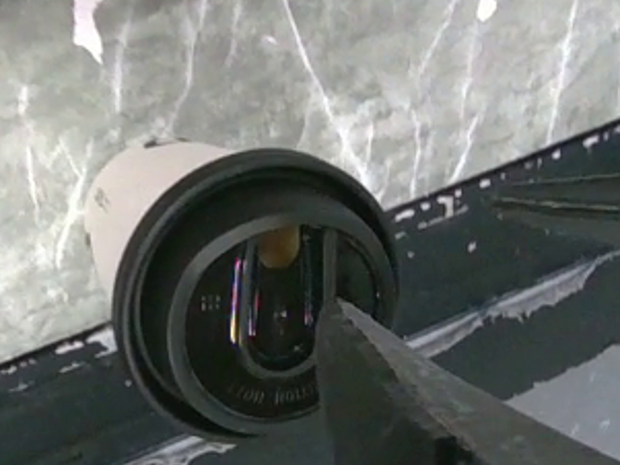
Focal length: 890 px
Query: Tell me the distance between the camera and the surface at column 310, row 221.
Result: Around 24 centimetres.
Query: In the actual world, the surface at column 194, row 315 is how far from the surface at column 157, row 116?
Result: Just about 13 centimetres.
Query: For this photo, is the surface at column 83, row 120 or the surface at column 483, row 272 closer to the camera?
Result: The surface at column 83, row 120 is closer to the camera.
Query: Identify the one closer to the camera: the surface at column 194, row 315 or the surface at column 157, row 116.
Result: The surface at column 194, row 315, by the look of it.
